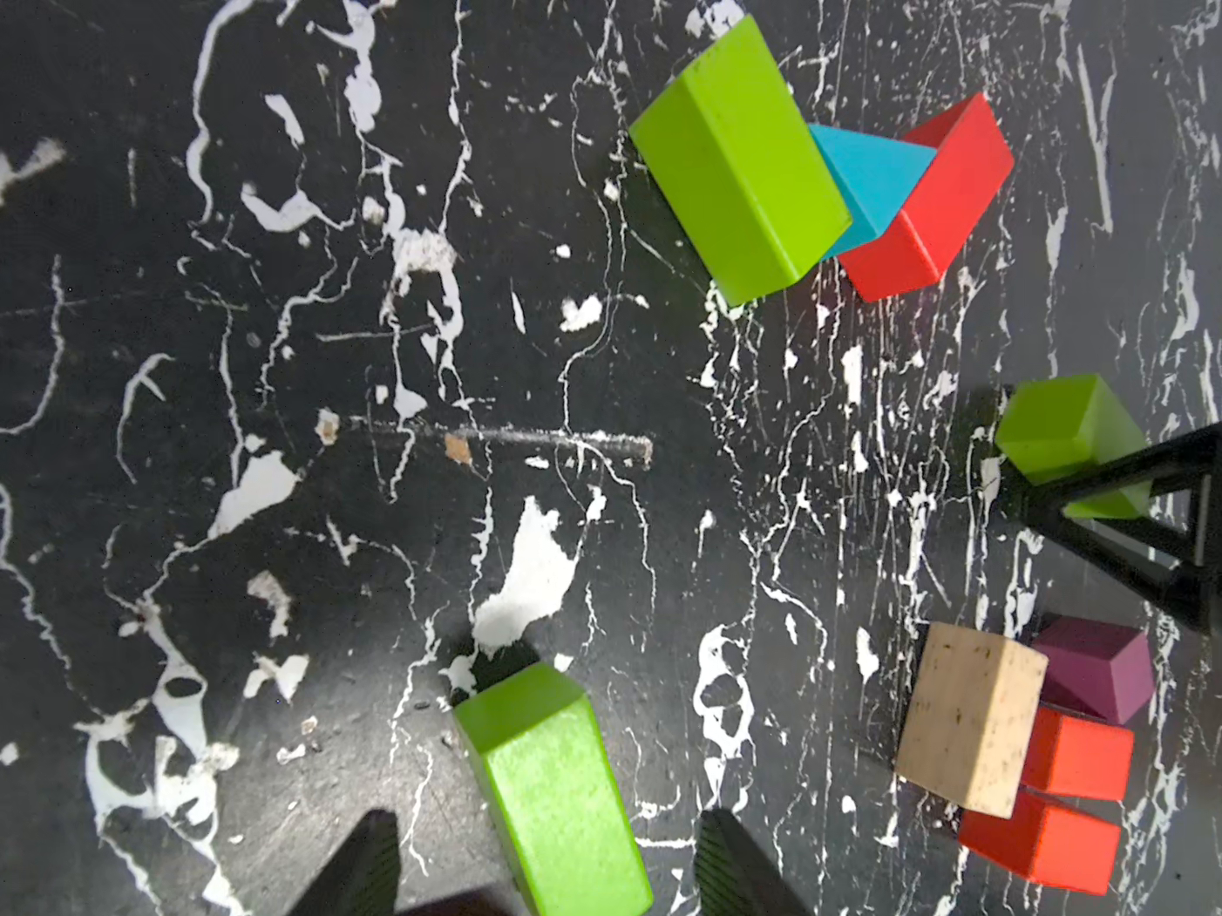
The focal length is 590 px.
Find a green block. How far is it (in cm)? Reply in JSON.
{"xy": [532, 728], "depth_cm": 13.8}
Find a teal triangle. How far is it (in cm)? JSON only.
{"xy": [875, 165], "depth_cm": 17.2}
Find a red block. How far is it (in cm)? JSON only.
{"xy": [910, 255], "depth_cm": 18.7}
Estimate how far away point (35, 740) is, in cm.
12.3
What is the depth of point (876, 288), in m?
0.205
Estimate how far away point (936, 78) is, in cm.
22.4
